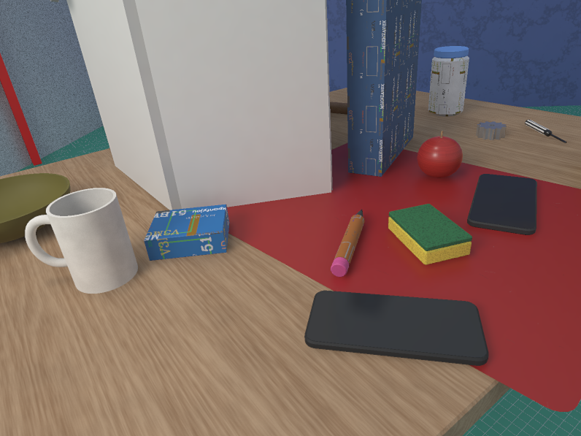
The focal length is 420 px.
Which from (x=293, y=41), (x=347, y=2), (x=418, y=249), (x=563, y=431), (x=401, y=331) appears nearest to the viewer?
(x=401, y=331)

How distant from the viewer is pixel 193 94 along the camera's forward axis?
531mm

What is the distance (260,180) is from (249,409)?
1.136 ft

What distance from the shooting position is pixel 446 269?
1.452ft

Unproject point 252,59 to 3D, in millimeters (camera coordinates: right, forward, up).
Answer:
(-47, 524, 195)

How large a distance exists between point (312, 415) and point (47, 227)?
480 millimetres

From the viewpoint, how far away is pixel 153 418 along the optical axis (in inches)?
12.34

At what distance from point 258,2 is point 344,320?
14.68 inches

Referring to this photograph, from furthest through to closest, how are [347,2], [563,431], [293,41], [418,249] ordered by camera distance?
1. [563,431]
2. [347,2]
3. [293,41]
4. [418,249]

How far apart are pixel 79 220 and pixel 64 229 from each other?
1.9 centimetres

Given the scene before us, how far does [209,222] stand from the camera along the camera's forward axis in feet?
1.681

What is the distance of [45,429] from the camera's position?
12.30 inches

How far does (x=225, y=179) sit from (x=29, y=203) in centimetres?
31.8

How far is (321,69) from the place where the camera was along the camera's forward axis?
54.3cm

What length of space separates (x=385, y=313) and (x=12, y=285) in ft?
1.353

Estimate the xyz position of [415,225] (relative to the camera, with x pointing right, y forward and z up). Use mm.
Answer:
(141, 479, -8)

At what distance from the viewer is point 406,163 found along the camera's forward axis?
2.296 feet

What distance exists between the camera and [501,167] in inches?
25.94

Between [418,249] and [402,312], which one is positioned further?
[418,249]

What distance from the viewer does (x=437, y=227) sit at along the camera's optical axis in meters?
0.472

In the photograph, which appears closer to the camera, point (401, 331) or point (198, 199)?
point (401, 331)

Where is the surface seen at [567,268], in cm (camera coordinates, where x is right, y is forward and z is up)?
(28.0, 42.9, -5.1)

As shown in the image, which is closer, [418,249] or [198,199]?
[418,249]
